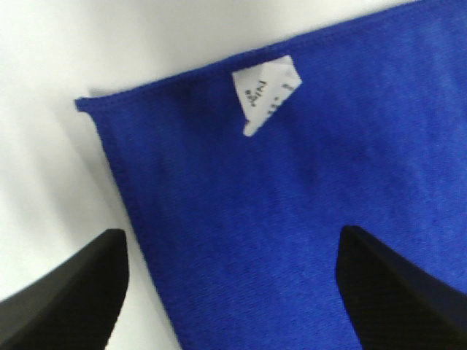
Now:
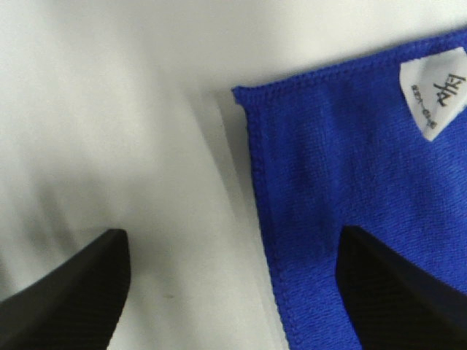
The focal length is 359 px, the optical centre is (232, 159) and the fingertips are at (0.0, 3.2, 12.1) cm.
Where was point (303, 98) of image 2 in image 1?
[152, 105]
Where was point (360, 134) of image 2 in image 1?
[210, 133]
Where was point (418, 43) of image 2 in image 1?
[245, 54]
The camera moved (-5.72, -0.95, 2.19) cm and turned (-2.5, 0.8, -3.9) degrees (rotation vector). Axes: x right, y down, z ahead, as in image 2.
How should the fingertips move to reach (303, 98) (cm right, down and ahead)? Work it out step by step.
In image 1: (152, 105)
Lens distortion: small
Without the rotation = (152, 105) rotated by (2.5, -0.8, 3.9) degrees = (151, 83)
Shift in x = 151 - 303 = -152 px
Pixels from centre = 151 - 232 = -81 px
Depth = (focal length * move right - pixels from centre * move ahead) / shift = (359 * (-5.72) - (-81) * 2.19) / (-152) = (-2053.48 - (-177.39)) / (-152) = -1876.09 / (-152) = 12.3 cm
Right of the camera = (x - centre x) * depth / focal length = (303 - 232) * 12.3 / 359 = 2.4 cm
Down from the camera = (y - centre y) * depth / focal length = (98 - 159) * 12.3 / 359 = -2.1 cm
From the fingertips = (right, down, depth) - fingertips = (2.4, -2.1, 12.3) - (0.0, 3.2, 12.1) = (2.4, -5.3, 0.2) cm
If I closed now, would that point be between the fingertips? no
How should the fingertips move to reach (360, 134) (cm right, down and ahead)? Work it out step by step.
In image 1: (210, 133)
Lens distortion: small
Without the rotation = (210, 133) rotated by (2.5, -0.8, 3.9) degrees = (207, 116)
Shift in x = 207 - 360 = -153 px
Pixels from centre = 207 - 232 = -25 px
Depth = (focal length * move right - pixels from centre * move ahead) / shift = (359 * (-5.72) - (-25) * 2.19) / (-153) = (-2053.48 - (-54.75)) / (-153) = -1998.73 / (-153) = 13.1 cm
Right of the camera = (x - centre x) * depth / focal length = (360 - 232) * 13.1 / 359 = 4.7 cm
Down from the camera = (y - centre y) * depth / focal length = (134 - 159) * 13.1 / 359 = -0.9 cm
From the fingertips = (right, down, depth) - fingertips = (4.7, -0.9, 13.1) - (0.0, 3.2, 12.1) = (4.7, -4.1, 1.0) cm
If I closed now, would that point be between the fingertips? no
